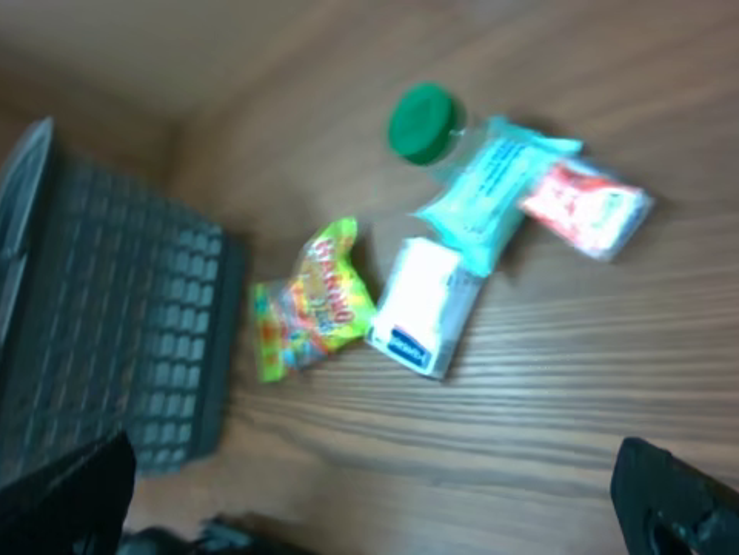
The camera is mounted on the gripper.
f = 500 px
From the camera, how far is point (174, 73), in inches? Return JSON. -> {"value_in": 37.3}
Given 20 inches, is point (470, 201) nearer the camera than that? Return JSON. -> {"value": true}
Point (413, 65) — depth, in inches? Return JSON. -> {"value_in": 22.4}
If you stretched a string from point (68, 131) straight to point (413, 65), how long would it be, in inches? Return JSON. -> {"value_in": 29.2}
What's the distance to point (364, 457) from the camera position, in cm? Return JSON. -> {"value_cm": 47.3}
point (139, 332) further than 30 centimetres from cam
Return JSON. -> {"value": true}
